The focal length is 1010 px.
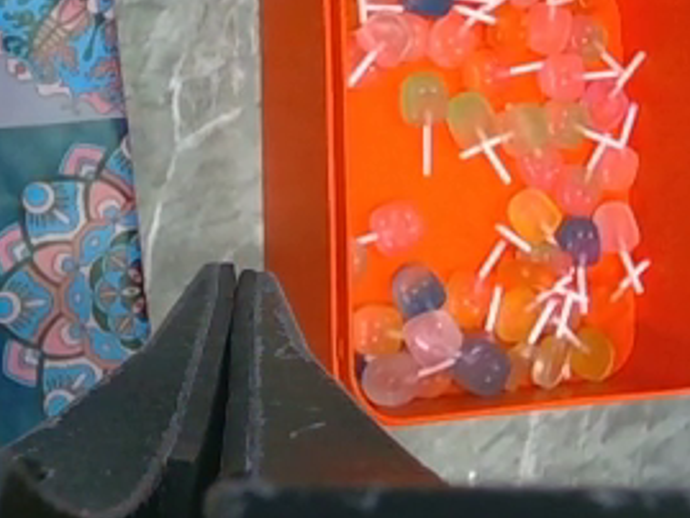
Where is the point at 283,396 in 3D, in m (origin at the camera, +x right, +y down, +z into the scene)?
(-0.006, 0.013, 0.096)

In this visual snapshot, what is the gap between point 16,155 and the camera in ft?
1.078

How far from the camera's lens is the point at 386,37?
387 mm

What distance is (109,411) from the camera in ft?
0.298

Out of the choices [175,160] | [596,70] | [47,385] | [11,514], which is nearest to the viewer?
[11,514]

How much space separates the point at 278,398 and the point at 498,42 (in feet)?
1.150

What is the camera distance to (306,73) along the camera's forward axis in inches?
13.56

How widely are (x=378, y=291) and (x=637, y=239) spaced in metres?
0.132

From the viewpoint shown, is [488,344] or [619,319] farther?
[619,319]

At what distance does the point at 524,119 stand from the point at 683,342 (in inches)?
4.61

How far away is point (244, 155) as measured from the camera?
374mm

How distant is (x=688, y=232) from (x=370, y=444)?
1.242 ft

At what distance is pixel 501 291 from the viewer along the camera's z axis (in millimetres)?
422

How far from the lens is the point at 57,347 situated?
33.5 centimetres

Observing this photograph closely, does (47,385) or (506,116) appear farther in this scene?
(506,116)

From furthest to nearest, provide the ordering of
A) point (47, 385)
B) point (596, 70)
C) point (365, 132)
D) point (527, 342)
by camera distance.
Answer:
point (596, 70), point (527, 342), point (365, 132), point (47, 385)

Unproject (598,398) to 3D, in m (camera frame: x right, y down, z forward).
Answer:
(0.100, 0.055, 0.411)

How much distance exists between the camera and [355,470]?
0.079 m

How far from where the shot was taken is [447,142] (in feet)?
1.356

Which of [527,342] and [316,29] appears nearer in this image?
[316,29]

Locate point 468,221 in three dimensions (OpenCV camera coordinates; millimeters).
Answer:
(50, -16, 418)

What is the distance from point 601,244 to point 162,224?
19.9 centimetres
